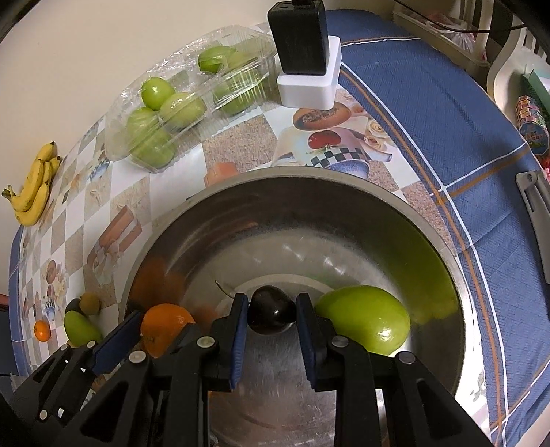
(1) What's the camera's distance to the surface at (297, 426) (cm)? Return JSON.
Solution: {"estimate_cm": 10.7}
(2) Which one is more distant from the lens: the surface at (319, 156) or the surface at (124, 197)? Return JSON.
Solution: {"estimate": "surface at (124, 197)"}
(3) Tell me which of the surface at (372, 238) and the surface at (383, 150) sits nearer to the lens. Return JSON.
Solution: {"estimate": "surface at (372, 238)"}
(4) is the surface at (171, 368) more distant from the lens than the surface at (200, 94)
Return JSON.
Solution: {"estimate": false}
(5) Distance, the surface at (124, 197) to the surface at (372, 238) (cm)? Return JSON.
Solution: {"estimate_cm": 24.6}
